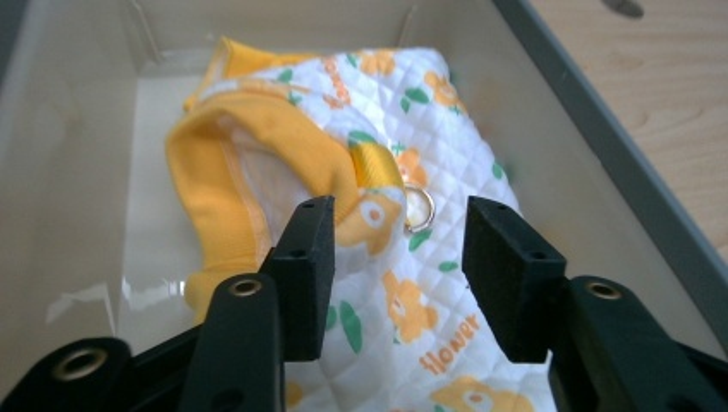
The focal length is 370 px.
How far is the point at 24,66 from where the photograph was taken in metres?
0.117

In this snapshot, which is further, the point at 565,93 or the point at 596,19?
the point at 596,19

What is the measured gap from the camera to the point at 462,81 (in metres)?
0.208

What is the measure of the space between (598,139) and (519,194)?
4.7 cm

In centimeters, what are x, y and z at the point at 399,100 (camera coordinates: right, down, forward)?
(1.8, -5.4, 19.0)

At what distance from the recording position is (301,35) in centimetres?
23.7

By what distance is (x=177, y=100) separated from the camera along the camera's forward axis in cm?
21.1

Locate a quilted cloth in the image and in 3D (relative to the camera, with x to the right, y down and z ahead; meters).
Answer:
[404,284], at (0.017, 0.033, 0.157)

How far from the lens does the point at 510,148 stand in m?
0.178

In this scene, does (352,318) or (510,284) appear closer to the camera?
(510,284)

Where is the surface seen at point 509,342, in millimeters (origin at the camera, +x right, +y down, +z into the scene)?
(31, 29, 79)

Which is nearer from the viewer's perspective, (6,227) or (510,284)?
(510,284)

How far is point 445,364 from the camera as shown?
0.144 metres

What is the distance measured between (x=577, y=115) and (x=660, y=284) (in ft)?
0.214

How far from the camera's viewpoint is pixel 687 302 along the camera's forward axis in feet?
0.364

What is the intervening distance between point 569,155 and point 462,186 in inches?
1.80

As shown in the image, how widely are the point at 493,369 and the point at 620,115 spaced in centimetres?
24.3

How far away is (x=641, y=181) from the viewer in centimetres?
12.2

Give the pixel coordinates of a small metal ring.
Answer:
[419, 210]
